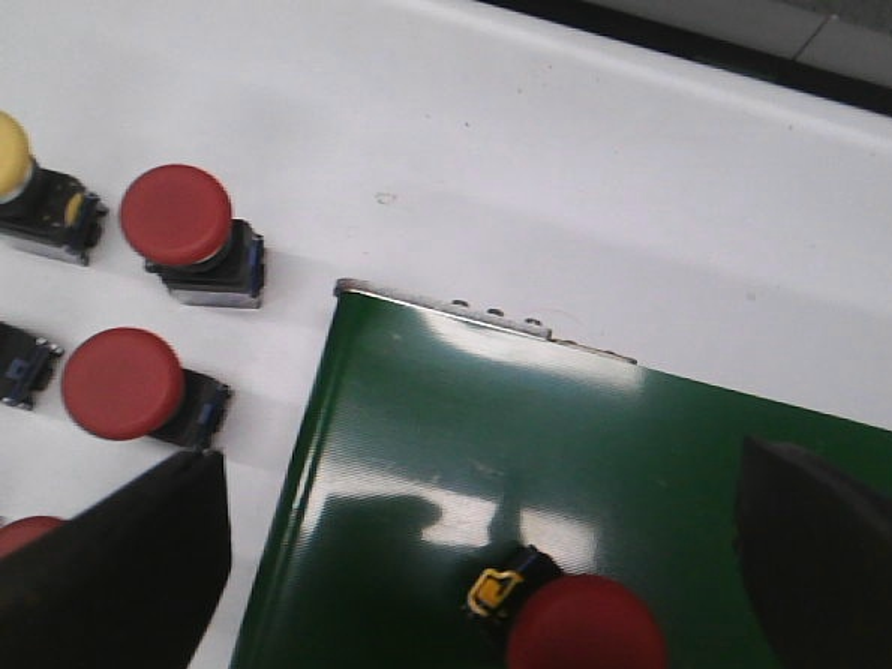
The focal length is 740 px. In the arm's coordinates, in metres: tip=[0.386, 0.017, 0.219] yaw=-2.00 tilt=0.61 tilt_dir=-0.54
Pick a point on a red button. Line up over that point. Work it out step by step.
Red button: pixel (125, 374)
Going straight down, the gripper lands at: (431, 528)
Offset right in the image: about -0.104 m
Offset up in the image: about 0.046 m
Image right, in the arm's axes = (cos(yaw), sin(yaw)) = (cos(-2.00), sin(-2.00)) = (-0.416, -0.909)
Image up, in the arm's axes = (-sin(yaw), cos(yaw)) = (0.909, -0.416)
Move = offset right * image right + offset up * image up = -0.104 * (-0.416, -0.909) + 0.046 * (0.909, -0.416) = (0.085, 0.075) m
New position = tip + move = (0.386, 0.017) + (0.085, 0.075) = (0.471, 0.092) m
Length of the move = sqrt(0.085^2 + 0.075^2) = 0.113 m
Already lined up (within 0.02 m)? 0.113 >= 0.02, so no
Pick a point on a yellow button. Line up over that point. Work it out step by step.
Yellow button: pixel (15, 143)
Going straight down, the gripper lands at: (431, 528)
Offset right in the image: about -0.151 m
Offset up in the image: about 0.126 m
Image right, in the arm's axes = (cos(yaw), sin(yaw)) = (cos(-2.00), sin(-2.00)) = (-0.416, -0.909)
Image up, in the arm's axes = (-sin(yaw), cos(yaw)) = (0.909, -0.416)
Move = offset right * image right + offset up * image up = -0.151 * (-0.416, -0.909) + 0.126 * (0.909, -0.416) = (0.177, 0.085) m
New position = tip + move = (0.386, 0.017) + (0.177, 0.085) = (0.563, 0.102) m
Length of the move = sqrt(0.177^2 + 0.085^2) = 0.196 m
Already lined up (within 0.02 m)? 0.196 >= 0.02, so no
